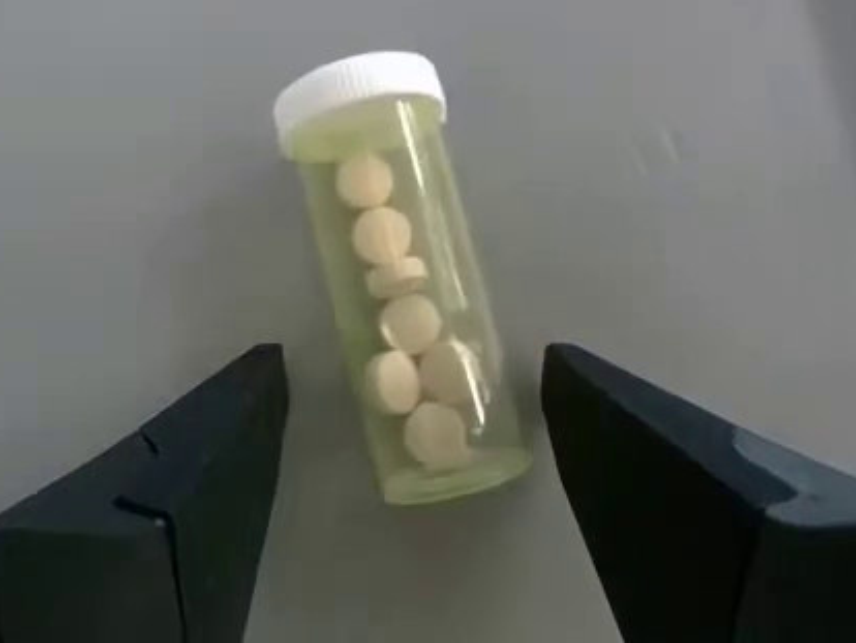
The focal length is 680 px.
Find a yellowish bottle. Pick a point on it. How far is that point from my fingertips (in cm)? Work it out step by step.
Where the fingertips would meet: at (428, 382), depth: about 10.9 cm
Yellowish bottle: at (400, 331), depth: about 9.9 cm
Forward = object depth - fingertip depth = 9.9 - 10.9 = -1.0 cm
Right of the fingertips: about -0.5 cm
Down from the fingertips: about -0.9 cm
Total distance = sqrt(forward^2 + right^2 + down^2) = sqrt((-1.0)^2 + (-0.5)^2 + (-0.9)^2) = 1.4 cm
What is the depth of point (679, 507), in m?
0.069
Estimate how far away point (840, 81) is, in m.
0.122
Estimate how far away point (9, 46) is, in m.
0.114
